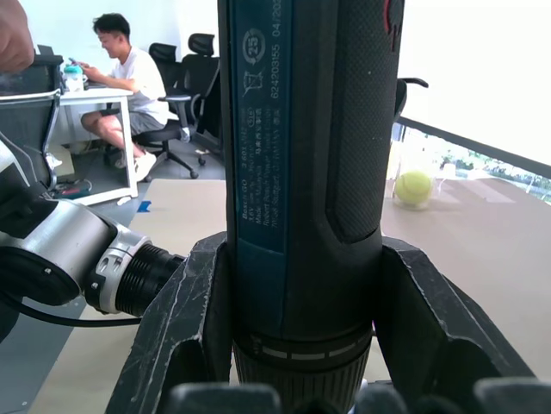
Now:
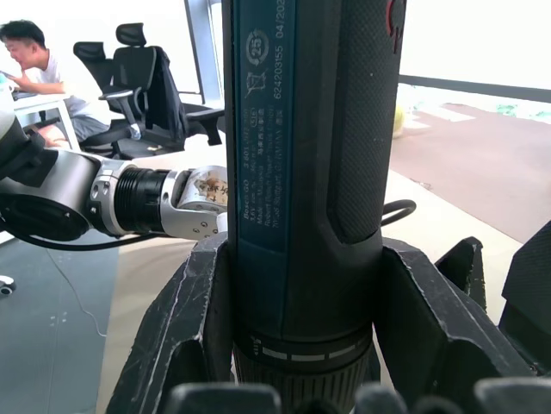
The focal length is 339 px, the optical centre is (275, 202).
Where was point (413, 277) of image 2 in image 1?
on the gripper
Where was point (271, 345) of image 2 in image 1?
on the gripper
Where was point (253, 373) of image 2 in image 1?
on the gripper
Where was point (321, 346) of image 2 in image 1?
on the gripper
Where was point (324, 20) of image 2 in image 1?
on the gripper
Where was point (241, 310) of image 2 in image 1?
on the gripper
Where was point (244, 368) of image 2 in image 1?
on the gripper
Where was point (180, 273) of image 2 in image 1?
on the gripper
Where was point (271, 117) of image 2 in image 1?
on the gripper
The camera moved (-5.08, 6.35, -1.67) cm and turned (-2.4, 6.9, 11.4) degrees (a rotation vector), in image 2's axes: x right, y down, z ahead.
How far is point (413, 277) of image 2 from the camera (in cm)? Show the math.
In image 1: it moves with the camera, so can't triangulate
Depth by eye ≈ 6.8 cm
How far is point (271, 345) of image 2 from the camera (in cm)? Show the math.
In image 1: it moves with the camera, so can't triangulate
Depth by eye ≈ 7.8 cm
